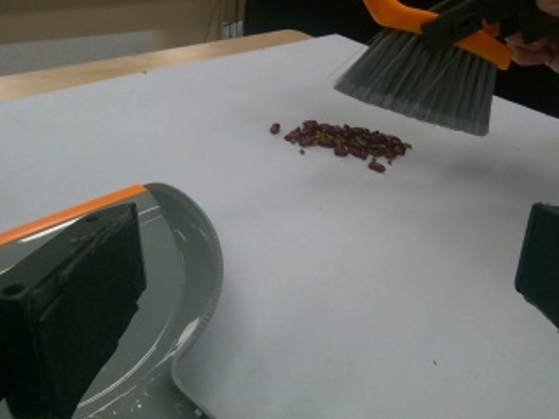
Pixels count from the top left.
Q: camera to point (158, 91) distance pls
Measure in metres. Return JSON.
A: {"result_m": 0.412}
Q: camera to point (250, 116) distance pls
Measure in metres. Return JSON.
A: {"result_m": 0.397}
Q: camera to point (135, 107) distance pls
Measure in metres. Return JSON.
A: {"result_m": 0.378}
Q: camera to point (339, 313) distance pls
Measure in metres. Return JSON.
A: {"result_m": 0.222}
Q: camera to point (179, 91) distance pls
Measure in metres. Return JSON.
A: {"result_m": 0.419}
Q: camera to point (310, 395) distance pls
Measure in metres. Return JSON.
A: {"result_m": 0.183}
